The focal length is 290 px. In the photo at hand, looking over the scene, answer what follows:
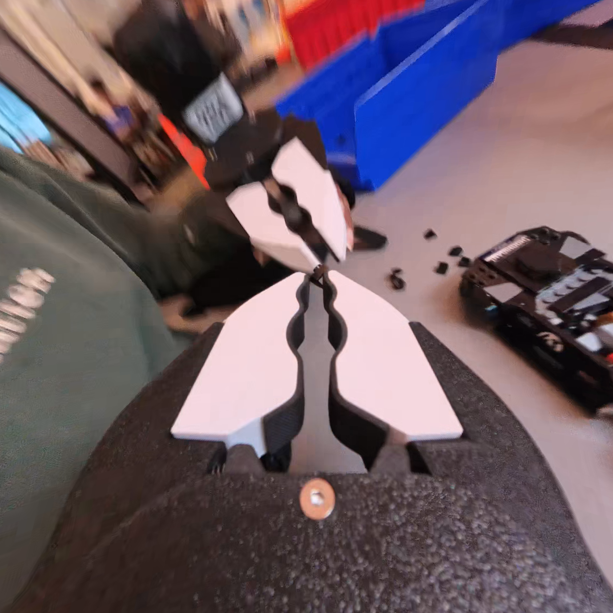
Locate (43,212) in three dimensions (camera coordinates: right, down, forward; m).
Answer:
(-0.224, -0.081, 0.255)

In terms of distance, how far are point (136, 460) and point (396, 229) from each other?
0.951 ft

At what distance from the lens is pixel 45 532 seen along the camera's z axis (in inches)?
6.14

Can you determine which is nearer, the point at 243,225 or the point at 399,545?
the point at 399,545

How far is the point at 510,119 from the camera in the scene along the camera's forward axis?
324 millimetres

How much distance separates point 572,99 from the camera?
299mm

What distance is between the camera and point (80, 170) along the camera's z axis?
3.268 m

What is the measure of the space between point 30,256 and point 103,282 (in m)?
0.052

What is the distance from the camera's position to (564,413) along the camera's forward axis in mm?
152

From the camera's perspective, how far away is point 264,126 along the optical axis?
207 mm

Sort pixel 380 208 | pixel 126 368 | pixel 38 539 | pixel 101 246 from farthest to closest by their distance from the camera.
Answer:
pixel 380 208 > pixel 101 246 > pixel 126 368 > pixel 38 539

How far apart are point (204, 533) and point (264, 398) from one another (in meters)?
0.029

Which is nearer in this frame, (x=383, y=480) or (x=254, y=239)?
(x=383, y=480)

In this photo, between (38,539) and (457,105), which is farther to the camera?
(457,105)

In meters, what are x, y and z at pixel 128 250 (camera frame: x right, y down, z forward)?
(-0.209, -0.067, 0.349)

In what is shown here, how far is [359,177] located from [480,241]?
0.498 ft

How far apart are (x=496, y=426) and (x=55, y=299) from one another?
267 mm

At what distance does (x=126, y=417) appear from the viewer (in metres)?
0.070

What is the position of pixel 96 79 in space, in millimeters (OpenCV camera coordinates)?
(-2723, -2966, 3784)

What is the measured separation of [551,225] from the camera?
8.66 inches

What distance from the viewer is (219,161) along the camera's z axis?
0.710 feet

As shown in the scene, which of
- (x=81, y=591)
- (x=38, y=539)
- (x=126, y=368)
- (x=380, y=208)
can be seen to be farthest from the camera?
(x=380, y=208)

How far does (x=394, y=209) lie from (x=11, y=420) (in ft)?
1.127
